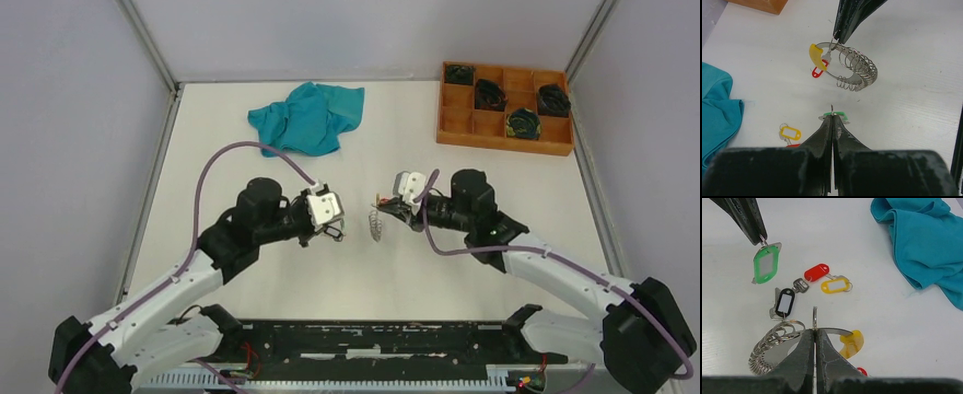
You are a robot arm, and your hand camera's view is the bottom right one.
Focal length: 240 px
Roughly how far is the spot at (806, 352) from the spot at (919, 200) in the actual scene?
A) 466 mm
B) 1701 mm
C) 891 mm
A

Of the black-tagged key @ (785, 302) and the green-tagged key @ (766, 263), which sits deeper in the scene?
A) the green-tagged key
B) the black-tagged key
B

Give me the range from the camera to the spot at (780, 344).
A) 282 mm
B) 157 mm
B

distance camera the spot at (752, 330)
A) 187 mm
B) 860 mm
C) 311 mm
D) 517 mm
C

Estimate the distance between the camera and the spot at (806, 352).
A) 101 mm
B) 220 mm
A

